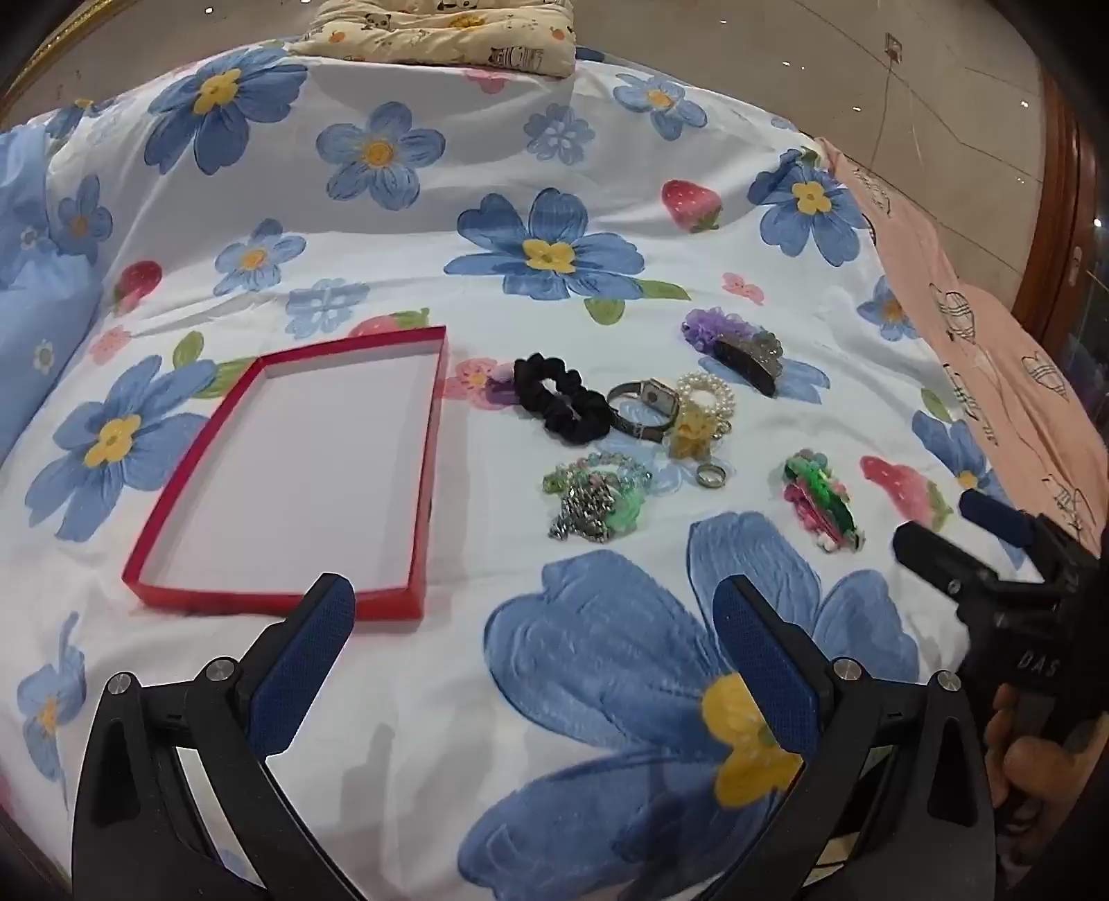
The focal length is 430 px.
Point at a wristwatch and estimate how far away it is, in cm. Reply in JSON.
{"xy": [652, 392], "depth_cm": 34.9}
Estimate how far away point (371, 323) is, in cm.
43.4
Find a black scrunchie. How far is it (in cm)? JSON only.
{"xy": [579, 414], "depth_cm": 32.8}
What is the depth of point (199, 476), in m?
0.266
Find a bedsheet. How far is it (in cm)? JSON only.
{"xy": [556, 737], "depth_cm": 15.1}
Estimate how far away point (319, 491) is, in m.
0.268
